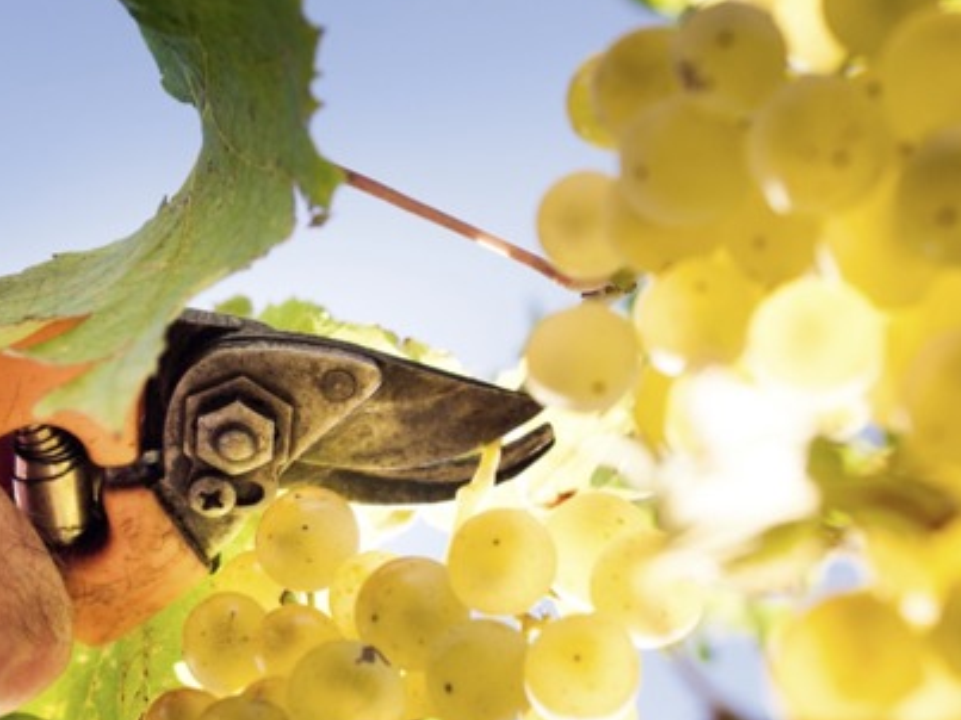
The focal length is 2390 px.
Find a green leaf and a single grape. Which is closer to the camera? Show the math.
Green leaf: at (199, 63), depth ≈ 36.1 cm
Single grape: at (583, 358), depth ≈ 29.6 cm
Comparison: 29.6 < 36.1
Closer: single grape
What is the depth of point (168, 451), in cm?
48.7
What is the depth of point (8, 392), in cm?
52.0
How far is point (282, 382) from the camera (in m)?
0.461
